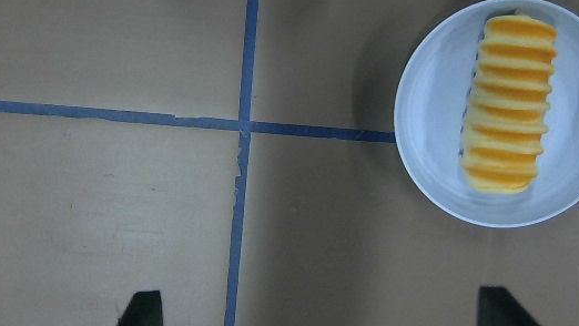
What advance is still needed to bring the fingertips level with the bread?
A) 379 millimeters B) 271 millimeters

B

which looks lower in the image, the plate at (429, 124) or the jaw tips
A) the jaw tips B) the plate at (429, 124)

A

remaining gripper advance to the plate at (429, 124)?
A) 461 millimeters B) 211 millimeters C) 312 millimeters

C

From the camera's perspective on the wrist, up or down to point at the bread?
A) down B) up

B

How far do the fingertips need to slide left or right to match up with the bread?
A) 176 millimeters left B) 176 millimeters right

B

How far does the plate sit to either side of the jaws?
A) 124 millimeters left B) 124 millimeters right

B

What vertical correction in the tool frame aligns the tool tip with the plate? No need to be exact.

14 millimeters up

